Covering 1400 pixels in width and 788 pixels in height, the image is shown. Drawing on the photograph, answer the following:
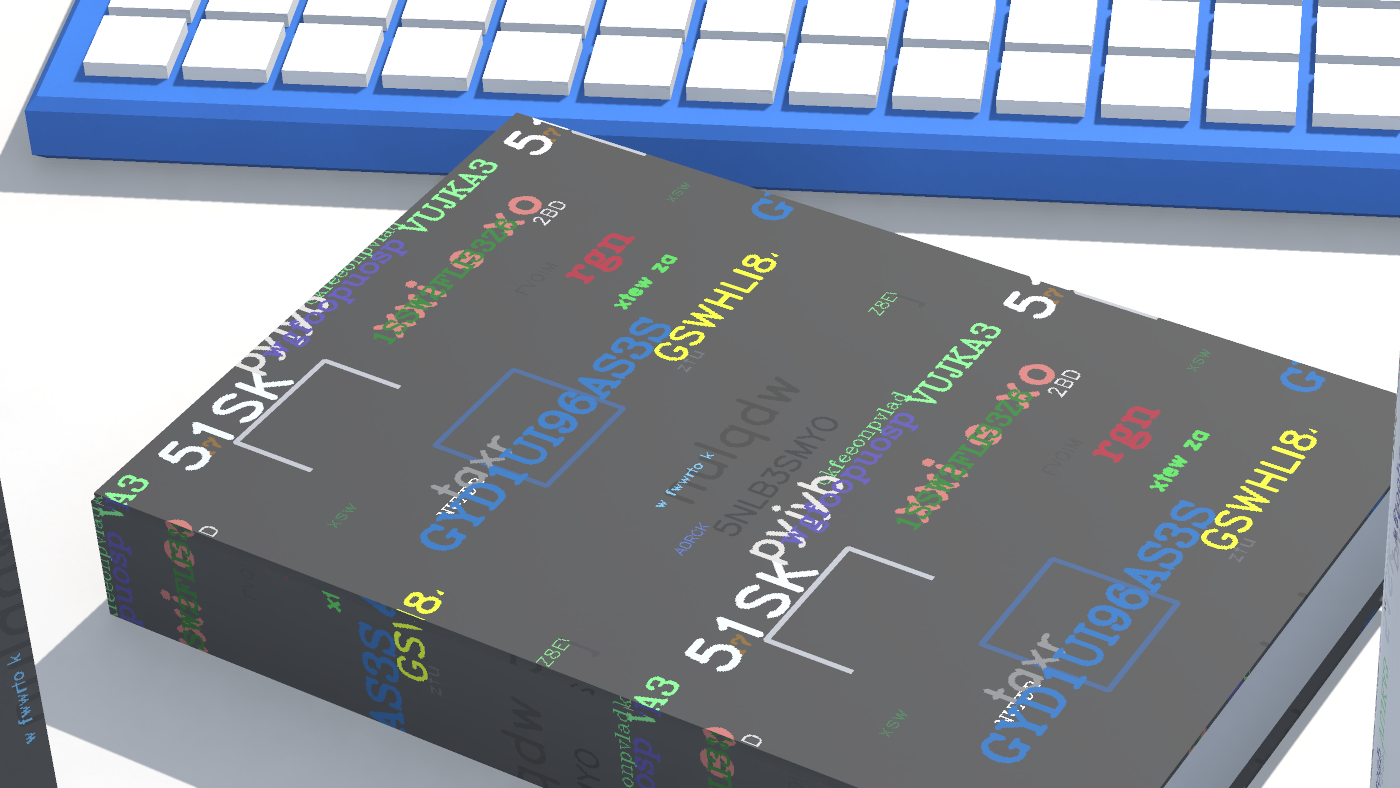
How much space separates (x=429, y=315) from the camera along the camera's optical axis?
72.8 centimetres

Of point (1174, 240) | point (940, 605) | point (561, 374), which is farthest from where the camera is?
point (1174, 240)

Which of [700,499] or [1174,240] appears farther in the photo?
[1174,240]

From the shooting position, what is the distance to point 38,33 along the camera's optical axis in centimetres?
84.9

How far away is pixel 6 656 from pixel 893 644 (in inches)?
7.35

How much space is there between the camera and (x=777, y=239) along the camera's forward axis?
2.431 feet

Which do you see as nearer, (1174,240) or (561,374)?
(561,374)

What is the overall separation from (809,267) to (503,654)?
0.107 m

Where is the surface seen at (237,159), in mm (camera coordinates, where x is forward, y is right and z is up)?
(806, -86, 44)

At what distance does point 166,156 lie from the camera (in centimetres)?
80.8

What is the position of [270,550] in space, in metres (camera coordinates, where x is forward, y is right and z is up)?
(0.681, -0.068, -0.025)

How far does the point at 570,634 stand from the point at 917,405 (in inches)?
3.03

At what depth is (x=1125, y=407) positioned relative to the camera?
700 mm

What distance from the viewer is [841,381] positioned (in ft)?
2.326

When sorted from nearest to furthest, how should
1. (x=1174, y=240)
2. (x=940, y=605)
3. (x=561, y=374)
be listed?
(x=940, y=605) < (x=561, y=374) < (x=1174, y=240)

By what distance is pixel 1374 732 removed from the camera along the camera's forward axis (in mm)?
566

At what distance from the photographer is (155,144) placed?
80.7 centimetres

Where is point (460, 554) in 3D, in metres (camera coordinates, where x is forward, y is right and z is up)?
(0.678, -0.038, -0.025)

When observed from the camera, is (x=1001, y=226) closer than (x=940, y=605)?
No

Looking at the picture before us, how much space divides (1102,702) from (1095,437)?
2.49 inches

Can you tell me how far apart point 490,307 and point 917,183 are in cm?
9.8

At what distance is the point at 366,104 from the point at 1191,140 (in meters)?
0.152

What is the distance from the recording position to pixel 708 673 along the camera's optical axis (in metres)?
0.654
